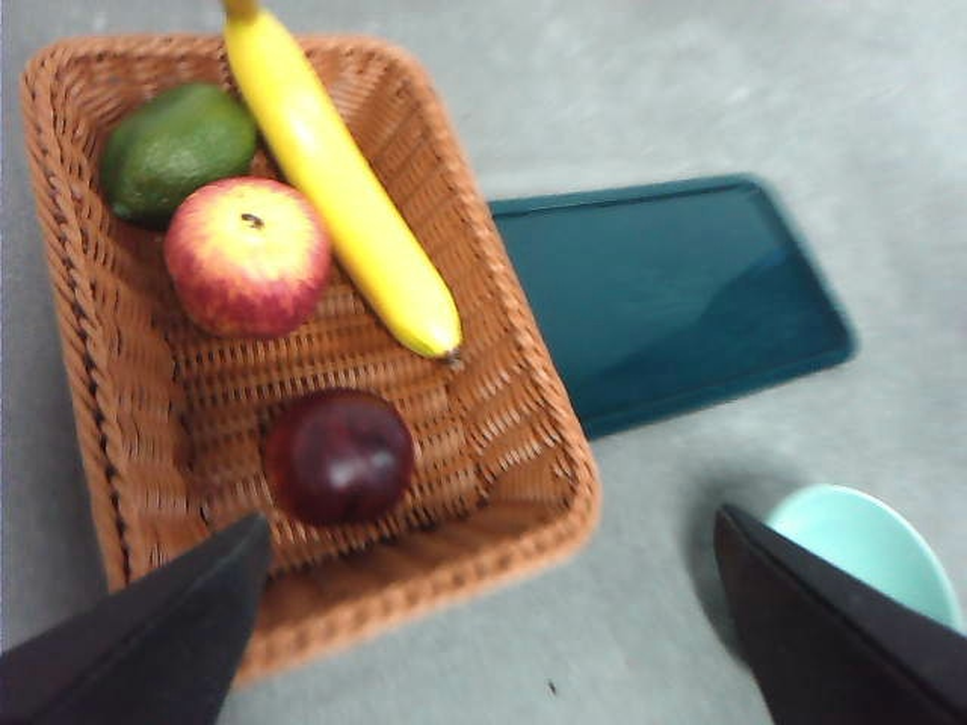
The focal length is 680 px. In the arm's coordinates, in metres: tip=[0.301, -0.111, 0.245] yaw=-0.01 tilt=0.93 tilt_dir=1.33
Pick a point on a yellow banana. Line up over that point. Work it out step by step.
Yellow banana: pixel (340, 182)
Going straight down, the gripper lands at: (354, 678)
Error right in the picture ≈ -0.036 m
Error up in the picture ≈ 0.216 m
Picture right, in the arm's axes = (cos(yaw), sin(yaw)) = (cos(-0.01), sin(-0.01)) = (1.000, -0.010)
Picture up, in the arm's axes = (-sin(yaw), cos(yaw)) = (0.010, 1.000)
Move = error right · picture right + error up · picture up = -0.036 · (1.000, -0.010) + 0.216 · (0.010, 1.000) = (-0.034, 0.216) m
Target = tip + move = (0.301, -0.111) + (-0.034, 0.216) = (0.267, 0.105) m
Length of the move = √((-0.034)² + 0.216²) = 0.219 m
Lined up before moving (within 0.02 m)? 0.219 ≥ 0.02, so no
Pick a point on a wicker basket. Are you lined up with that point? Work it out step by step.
Wicker basket: pixel (532, 396)
Going straight down, the gripper lands at: (354, 678)
Error right in the picture ≈ 0.066 m
Error up in the picture ≈ 0.118 m
Picture right, in the arm's axes = (cos(yaw), sin(yaw)) = (cos(-0.01), sin(-0.01)) = (1.000, -0.010)
Picture up, in the arm's axes = (-sin(yaw), cos(yaw)) = (0.010, 1.000)
Move = error right · picture right + error up · picture up = 0.066 · (1.000, -0.010) + 0.118 · (0.010, 1.000) = (0.067, 0.117) m
Target = tip + move = (0.301, -0.111) + (0.067, 0.117) = (0.368, 0.006) m
Length of the move = √(0.067² + 0.117²) = 0.135 m
Lined up (within 0.02 m)? 0.135 ≥ 0.02, so no
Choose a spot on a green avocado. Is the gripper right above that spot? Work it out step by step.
Green avocado: pixel (179, 147)
Going straight down, the gripper lands at: (354, 678)
Error right in the picture ≈ -0.108 m
Error up in the picture ≈ 0.208 m
Picture right, in the arm's axes = (cos(yaw), sin(yaw)) = (cos(-0.01), sin(-0.01)) = (1.000, -0.010)
Picture up, in the arm's axes = (-sin(yaw), cos(yaw)) = (0.010, 1.000)
Move = error right · picture right + error up · picture up = -0.108 · (1.000, -0.010) + 0.208 · (0.010, 1.000) = (-0.106, 0.209) m
Target = tip + move = (0.301, -0.111) + (-0.106, 0.209) = (0.195, 0.098) m
Length of the move = √((-0.106)² + 0.209²) = 0.234 m
Lined up (within 0.02 m)? 0.234 ≥ 0.02, so no
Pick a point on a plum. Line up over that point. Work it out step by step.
Plum: pixel (336, 455)
Going straight down, the gripper lands at: (354, 678)
Error right in the picture ≈ -0.023 m
Error up in the picture ≈ 0.072 m
Picture right, in the arm's axes = (cos(yaw), sin(yaw)) = (cos(-0.01), sin(-0.01)) = (1.000, -0.010)
Picture up, in the arm's axes = (-sin(yaw), cos(yaw)) = (0.010, 1.000)
Move = error right · picture right + error up · picture up = -0.023 · (1.000, -0.010) + 0.072 · (0.010, 1.000) = (-0.022, 0.072) m
Target = tip + move = (0.301, -0.111) + (-0.022, 0.072) = (0.279, -0.039) m
Length of the move = √((-0.022)² + 0.072²) = 0.075 m
Lined up before moving (within 0.02 m)? 0.075 ≥ 0.02, so no
